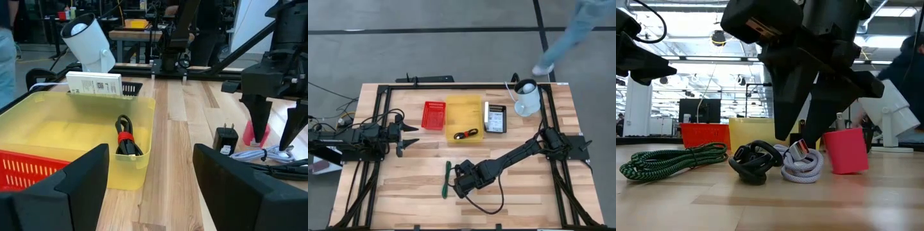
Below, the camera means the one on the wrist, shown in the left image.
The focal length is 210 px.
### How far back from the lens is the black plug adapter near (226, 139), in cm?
34.9 cm

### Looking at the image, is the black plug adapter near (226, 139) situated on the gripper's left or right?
right

